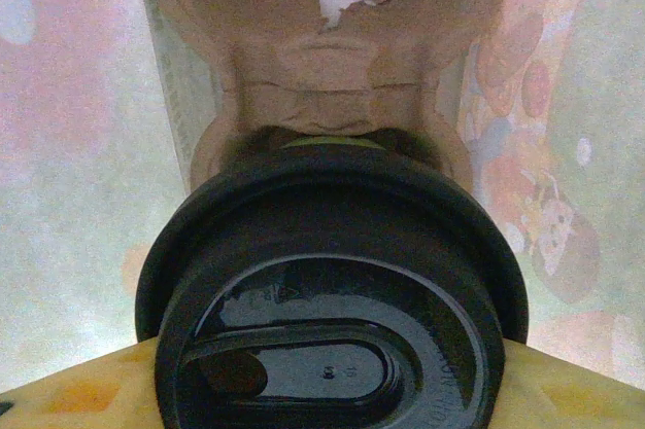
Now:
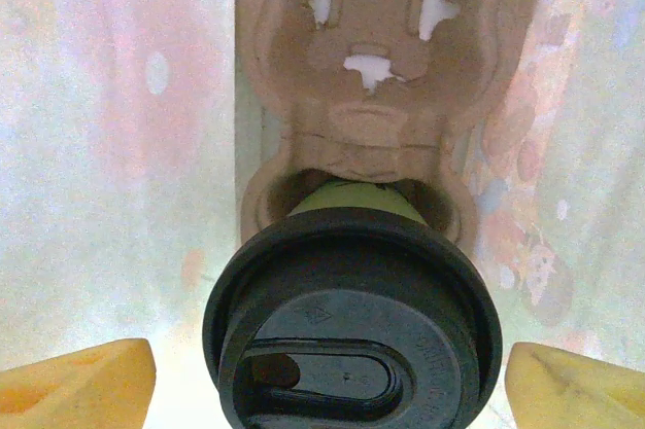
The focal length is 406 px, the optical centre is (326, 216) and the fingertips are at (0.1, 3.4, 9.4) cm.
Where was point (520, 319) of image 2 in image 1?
[534, 291]
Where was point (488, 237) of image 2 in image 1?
[490, 190]
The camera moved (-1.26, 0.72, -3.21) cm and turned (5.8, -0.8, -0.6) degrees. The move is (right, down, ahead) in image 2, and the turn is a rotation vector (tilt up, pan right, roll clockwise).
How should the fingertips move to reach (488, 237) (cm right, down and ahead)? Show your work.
In image 1: (490, 190)
Lens distortion: small
Without the rotation = (490, 190) rotated by (-5.8, 0.8, 0.6) degrees = (496, 233)
Disparity in x = 496 - 488 = 8 px, too small to triangulate
Depth: about 22.7 cm
Right of the camera = (x - centre x) * depth / focal length = (488 - 326) * 22.7 / 406 = 9.1 cm
Down from the camera = (y - centre y) * depth / focal length = (237 - 216) * 22.7 / 406 = 1.2 cm
Offset = (right, down, depth) - fingertips = (9.1, 1.2, 22.7) - (0.1, 3.4, 9.4) = (9.0, -2.2, 13.3) cm
Is that point where the fingertips would close? no
